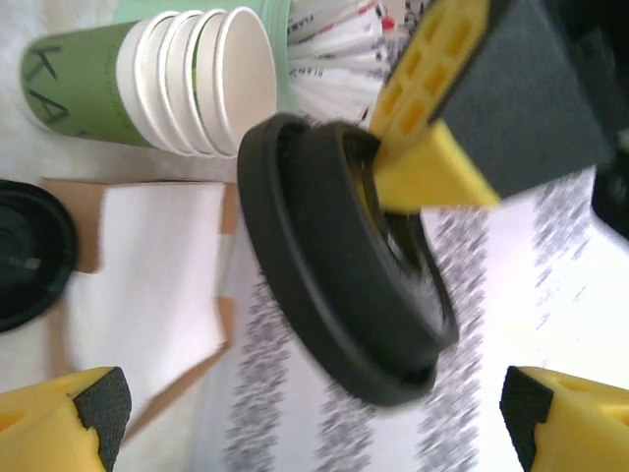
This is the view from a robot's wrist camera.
camera proximity pixel x=261, y=30 vs pixel x=484, y=272	pixel x=261, y=30
camera proximity pixel x=291, y=300 vs pixel x=498, y=180	pixel x=291, y=300
camera proximity pixel x=313, y=401 vs pixel x=429, y=256	pixel x=429, y=256
distance from camera to pixel x=595, y=378 (inches)	19.5
